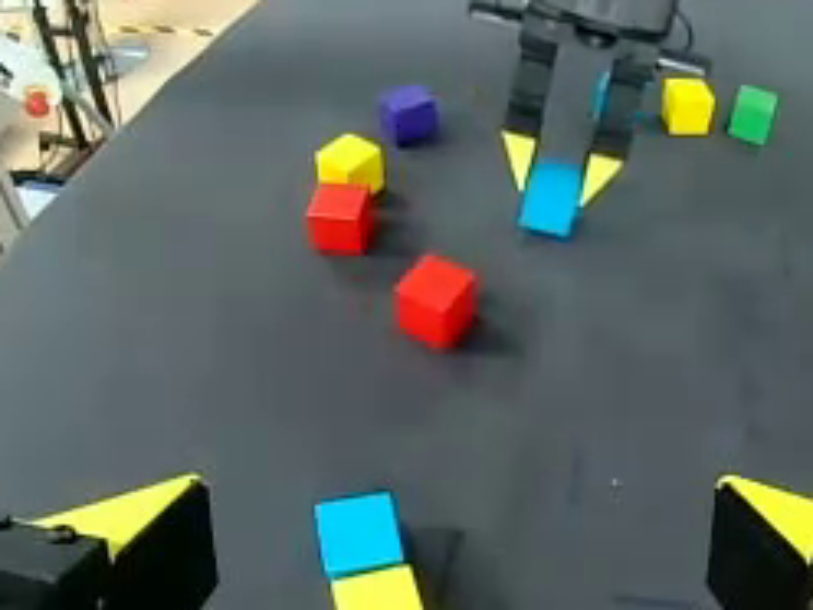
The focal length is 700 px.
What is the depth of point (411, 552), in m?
0.27
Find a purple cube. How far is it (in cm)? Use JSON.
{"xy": [411, 119], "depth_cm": 46.5}
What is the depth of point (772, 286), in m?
0.39
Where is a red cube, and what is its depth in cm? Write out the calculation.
Location: (440, 293)
Opposite edges: (417, 339), (454, 266)
Size in pixels = sqrt((454 - 417)^2 + (339 - 266)^2) = 82 px
Real size: about 4.1 cm
Depth = focal length * real size / size in pixels = 700 * 4.1 / 82 = 35.0 cm
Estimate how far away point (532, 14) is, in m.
0.34
